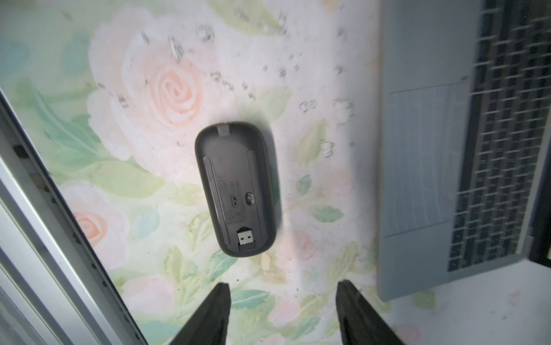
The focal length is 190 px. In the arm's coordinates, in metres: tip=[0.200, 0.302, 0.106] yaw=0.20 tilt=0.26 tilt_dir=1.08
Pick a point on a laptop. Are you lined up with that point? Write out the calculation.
Laptop: at (423, 155)
Spot straight below the gripper: (264, 218)
Error right in the image: about 0.162 m
Error up in the image: about 0.046 m
Image right, in the arm's axes = (cos(yaw), sin(yaw)) = (cos(0.20), sin(0.20)) = (0.980, 0.199)
Image up, in the arm's axes = (-sin(yaw), cos(yaw)) = (-0.199, 0.980)
Move = error right * image right + error up * image up = 0.162 * (0.980, 0.199) + 0.046 * (-0.199, 0.980) = (0.150, 0.077) m
Target = tip + move = (0.200, 0.302) + (0.150, 0.077) = (0.350, 0.379) m
Length of the move = sqrt(0.150^2 + 0.077^2) = 0.169 m
Lined up (within 0.02 m)? 0.169 >= 0.02, so no
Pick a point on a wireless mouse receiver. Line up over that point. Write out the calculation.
Wireless mouse receiver: at (246, 238)
Spot straight below the gripper: (264, 218)
Error right in the image: about -0.016 m
Error up in the image: about -0.016 m
Image right, in the arm's axes = (cos(yaw), sin(yaw)) = (cos(0.20), sin(0.20)) = (0.980, 0.199)
Image up, in the arm's axes = (-sin(yaw), cos(yaw)) = (-0.199, 0.980)
Move = error right * image right + error up * image up = -0.016 * (0.980, 0.199) + (-0.016) * (-0.199, 0.980) = (-0.012, -0.019) m
Target = tip + move = (0.200, 0.302) + (-0.012, -0.019) = (0.188, 0.283) m
Length of the move = sqrt((-0.012)^2 + (-0.019)^2) = 0.022 m
Lined up already (within 0.02 m)? 0.022 >= 0.02, so no
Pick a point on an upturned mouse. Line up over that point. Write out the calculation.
Upturned mouse: at (239, 166)
Spot straight below the gripper: (264, 218)
Error right in the image: about -0.019 m
Error up in the image: about 0.044 m
Image right, in the arm's axes = (cos(yaw), sin(yaw)) = (cos(0.20), sin(0.20)) = (0.980, 0.199)
Image up, in the arm's axes = (-sin(yaw), cos(yaw)) = (-0.199, 0.980)
Move = error right * image right + error up * image up = -0.019 * (0.980, 0.199) + 0.044 * (-0.199, 0.980) = (-0.027, 0.039) m
Target = tip + move = (0.200, 0.302) + (-0.027, 0.039) = (0.173, 0.341) m
Length of the move = sqrt((-0.027)^2 + 0.039^2) = 0.047 m
Lined up already (within 0.02 m)? 0.047 >= 0.02, so no
